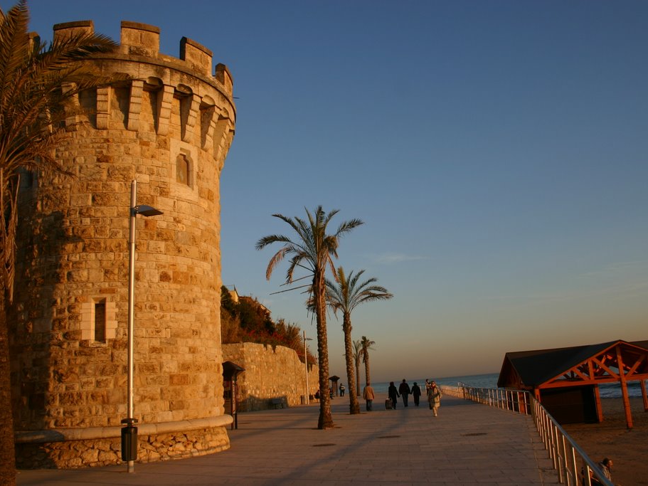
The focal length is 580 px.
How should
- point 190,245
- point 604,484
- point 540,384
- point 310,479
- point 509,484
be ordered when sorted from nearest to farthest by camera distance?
point 604,484, point 509,484, point 310,479, point 190,245, point 540,384

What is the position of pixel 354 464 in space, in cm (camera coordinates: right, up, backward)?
(58, -418, -1087)

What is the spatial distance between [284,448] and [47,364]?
571 cm

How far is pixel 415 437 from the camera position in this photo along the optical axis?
14.7 m

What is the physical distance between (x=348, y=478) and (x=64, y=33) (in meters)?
11.4

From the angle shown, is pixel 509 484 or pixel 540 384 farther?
pixel 540 384

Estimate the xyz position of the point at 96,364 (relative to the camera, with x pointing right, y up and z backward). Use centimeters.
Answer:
(-481, -257, -1230)

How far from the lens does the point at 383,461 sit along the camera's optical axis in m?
11.0

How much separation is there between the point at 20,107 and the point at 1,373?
4.33m

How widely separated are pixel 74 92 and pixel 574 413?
2353 centimetres

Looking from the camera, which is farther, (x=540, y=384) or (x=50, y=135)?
(x=540, y=384)

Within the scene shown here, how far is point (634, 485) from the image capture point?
45.9 ft

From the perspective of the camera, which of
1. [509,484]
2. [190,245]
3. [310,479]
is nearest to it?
[509,484]

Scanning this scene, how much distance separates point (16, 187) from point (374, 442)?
10.5 m

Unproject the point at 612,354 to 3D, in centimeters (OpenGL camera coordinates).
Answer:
(1182, -457, -2322)

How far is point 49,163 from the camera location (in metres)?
11.7

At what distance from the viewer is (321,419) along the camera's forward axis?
18.5 meters

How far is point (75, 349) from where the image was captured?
12371 mm

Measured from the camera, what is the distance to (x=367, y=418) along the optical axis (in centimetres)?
2263

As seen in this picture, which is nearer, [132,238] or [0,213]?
[0,213]

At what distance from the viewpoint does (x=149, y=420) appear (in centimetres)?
1243

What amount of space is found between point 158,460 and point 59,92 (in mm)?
8445

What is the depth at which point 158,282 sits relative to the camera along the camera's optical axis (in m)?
13.1
